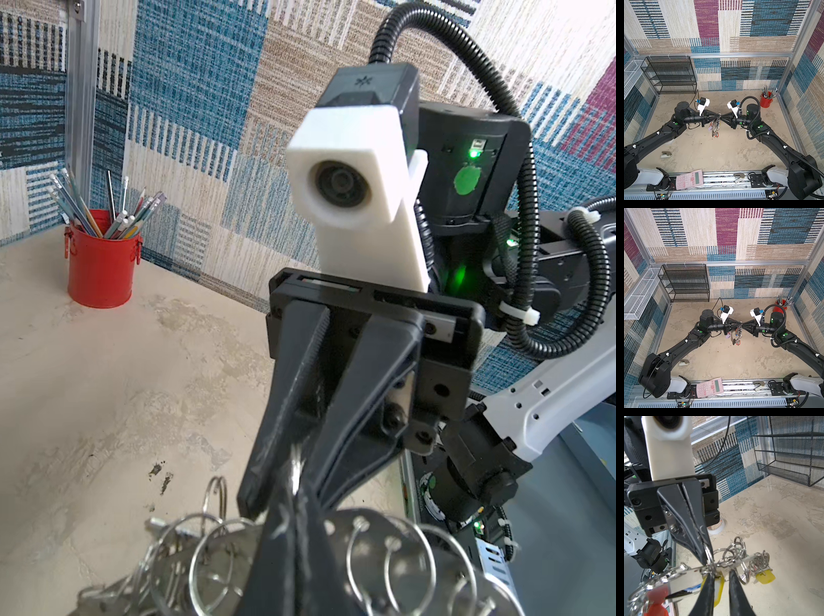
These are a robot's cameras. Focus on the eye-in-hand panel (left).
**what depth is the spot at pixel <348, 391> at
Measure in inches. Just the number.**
5.1

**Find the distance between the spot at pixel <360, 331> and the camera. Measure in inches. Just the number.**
6.2

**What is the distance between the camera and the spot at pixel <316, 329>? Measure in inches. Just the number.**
5.9

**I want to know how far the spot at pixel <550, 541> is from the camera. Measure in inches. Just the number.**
20.5

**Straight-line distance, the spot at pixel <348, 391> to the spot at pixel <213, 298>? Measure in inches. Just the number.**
22.5

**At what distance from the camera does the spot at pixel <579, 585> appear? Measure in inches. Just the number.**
19.1

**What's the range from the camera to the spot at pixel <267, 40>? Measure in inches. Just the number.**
20.9

